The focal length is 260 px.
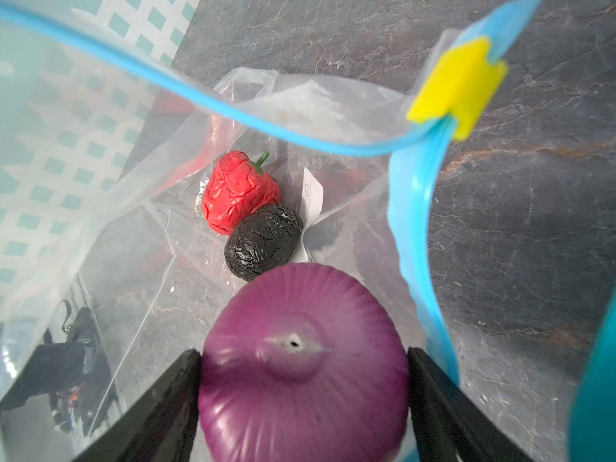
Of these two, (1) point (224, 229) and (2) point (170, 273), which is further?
(2) point (170, 273)

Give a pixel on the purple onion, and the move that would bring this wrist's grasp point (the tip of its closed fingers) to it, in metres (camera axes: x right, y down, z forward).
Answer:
(301, 399), offset (0.001, -0.002, -0.021)

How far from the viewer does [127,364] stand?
0.363 m

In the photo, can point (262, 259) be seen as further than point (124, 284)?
No

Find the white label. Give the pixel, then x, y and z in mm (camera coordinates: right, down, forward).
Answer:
(312, 195), at (4, -30, 233)

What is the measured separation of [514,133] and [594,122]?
0.121 ft

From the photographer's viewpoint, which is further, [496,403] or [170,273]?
[170,273]

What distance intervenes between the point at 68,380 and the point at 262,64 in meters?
0.496

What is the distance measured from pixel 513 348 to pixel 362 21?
0.978 ft

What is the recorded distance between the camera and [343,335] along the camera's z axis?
8.3 cm

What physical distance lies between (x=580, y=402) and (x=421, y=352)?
38mm

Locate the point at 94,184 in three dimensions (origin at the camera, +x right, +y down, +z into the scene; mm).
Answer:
(-480, -99, 568)

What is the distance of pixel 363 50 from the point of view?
25.6 cm

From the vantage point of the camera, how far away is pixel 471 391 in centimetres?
15.9

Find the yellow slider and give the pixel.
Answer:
(457,86)

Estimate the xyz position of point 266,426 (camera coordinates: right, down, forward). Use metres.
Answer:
(-0.011, 0.051, 0.073)

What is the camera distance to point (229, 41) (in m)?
0.410

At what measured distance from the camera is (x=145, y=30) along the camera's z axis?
53.8 cm

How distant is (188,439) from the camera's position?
0.276ft

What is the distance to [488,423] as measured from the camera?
0.067 m
